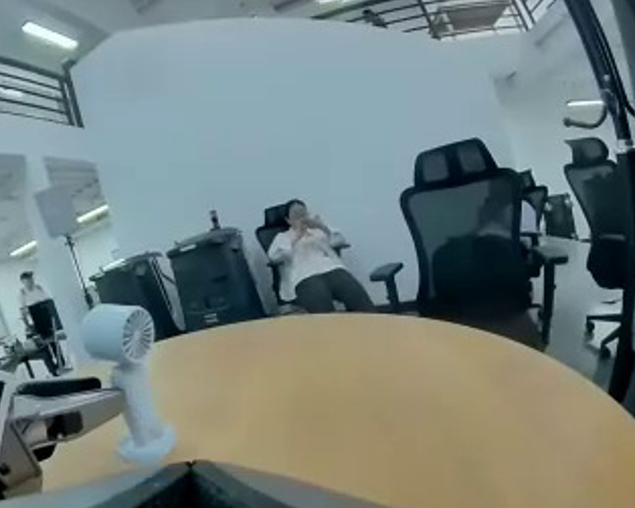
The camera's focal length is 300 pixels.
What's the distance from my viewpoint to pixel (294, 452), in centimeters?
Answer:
approx. 25.4 centimeters
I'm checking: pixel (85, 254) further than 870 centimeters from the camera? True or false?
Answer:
false
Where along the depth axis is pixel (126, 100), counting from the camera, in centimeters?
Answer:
approx. 249.0 centimeters
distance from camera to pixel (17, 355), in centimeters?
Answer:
approx. 145.5 centimeters
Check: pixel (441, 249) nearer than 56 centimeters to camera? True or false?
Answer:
false
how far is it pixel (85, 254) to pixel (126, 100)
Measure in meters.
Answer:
approx. 3.289 meters
